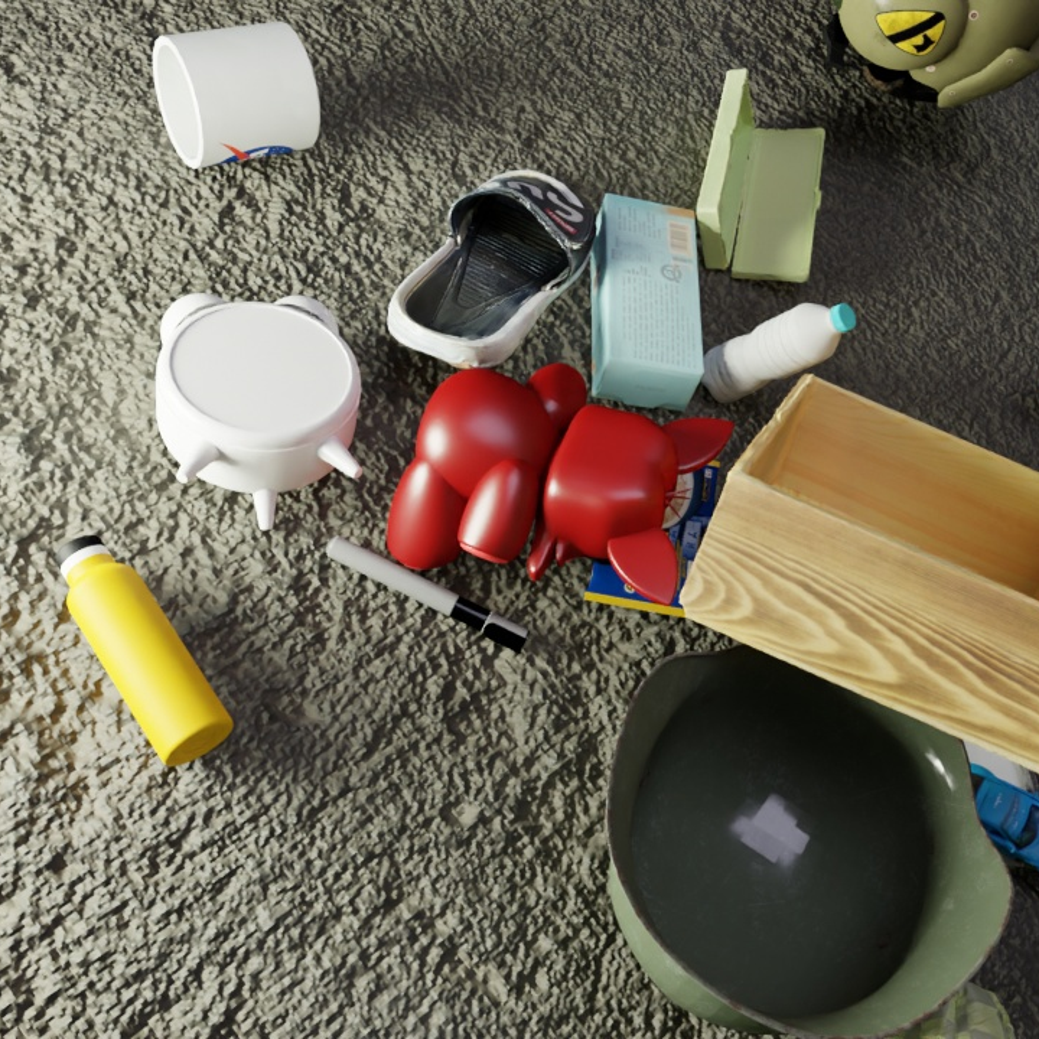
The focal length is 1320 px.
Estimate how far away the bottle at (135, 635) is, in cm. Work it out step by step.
Edges: (70, 539), (205, 754)
Physical size ≈ 14.6 cm
Size in the image = √((205 - 70)² + (754 - 539)²) = 254 px
Distance from the camera = focal length × physical size / size in the image = 1320 × 14.6 / 254 = 75.9 cm
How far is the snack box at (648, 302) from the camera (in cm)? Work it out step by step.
Edges: (648, 201), (646, 408)
Physical size ≈ 15.9 cm
Size in the image = √((648 - 646)² + (408 - 201)²) = 207 px
Distance from the camera = focal length × physical size / size in the image = 1320 × 15.9 / 207 = 101.4 cm
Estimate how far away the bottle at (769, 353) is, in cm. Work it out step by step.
Edges: (703, 385), (854, 310)
Physical size ≈ 12.4 cm
Size in the image = √((854 - 703)² + (385 - 310)²) = 169 px
Distance from the camera = focal length × physical size / size in the image = 1320 × 12.4 / 169 = 96.9 cm
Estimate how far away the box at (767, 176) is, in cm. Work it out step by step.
Edges: (745, 68), (714, 270)
Physical size ≈ 17.2 cm
Size in the image = √((745 - 714)² + (270 - 68)²) = 204 px
Distance from the camera = focal length × physical size / size in the image = 1320 × 17.2 / 204 = 111.3 cm
